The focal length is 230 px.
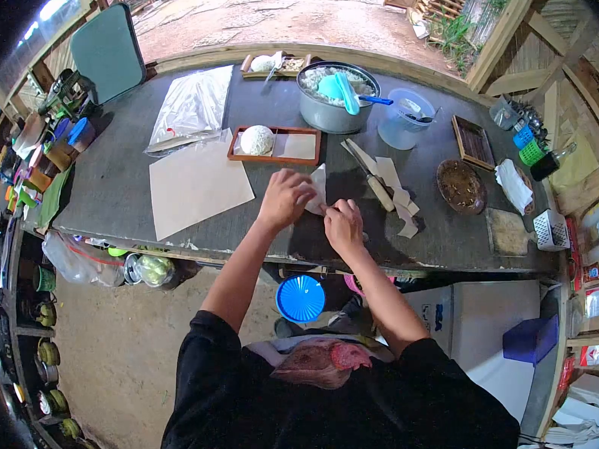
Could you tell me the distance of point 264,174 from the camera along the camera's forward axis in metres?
0.61

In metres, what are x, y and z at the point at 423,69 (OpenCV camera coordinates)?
(0.525, -0.688, 0.741)

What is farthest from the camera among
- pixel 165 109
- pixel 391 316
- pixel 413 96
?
pixel 165 109

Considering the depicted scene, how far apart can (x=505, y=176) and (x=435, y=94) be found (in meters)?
0.46

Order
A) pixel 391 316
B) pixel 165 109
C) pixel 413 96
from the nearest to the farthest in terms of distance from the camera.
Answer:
pixel 391 316
pixel 413 96
pixel 165 109

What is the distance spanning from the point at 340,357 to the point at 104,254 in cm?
184.0

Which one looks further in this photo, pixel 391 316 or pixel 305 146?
pixel 305 146

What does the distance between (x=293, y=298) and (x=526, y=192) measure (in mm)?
1256

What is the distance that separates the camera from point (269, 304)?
139.4 cm

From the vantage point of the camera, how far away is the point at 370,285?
418mm

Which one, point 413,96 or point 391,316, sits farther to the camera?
point 413,96

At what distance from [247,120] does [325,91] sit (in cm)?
25.6

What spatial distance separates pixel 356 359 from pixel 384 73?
1000 mm

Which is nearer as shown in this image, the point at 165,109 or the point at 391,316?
the point at 391,316

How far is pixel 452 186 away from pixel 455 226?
0.403 ft

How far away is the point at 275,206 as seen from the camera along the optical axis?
17.90 inches

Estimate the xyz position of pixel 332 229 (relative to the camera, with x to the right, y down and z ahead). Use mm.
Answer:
(68, 10, 486)

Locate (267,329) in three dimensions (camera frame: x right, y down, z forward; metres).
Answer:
(-0.203, 0.643, 1.322)

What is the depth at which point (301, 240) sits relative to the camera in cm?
53.8

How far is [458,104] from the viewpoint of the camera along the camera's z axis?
29.86 inches

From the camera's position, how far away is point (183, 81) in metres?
0.74

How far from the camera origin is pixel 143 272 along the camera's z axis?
1154 millimetres

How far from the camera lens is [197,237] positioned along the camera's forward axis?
54.0cm
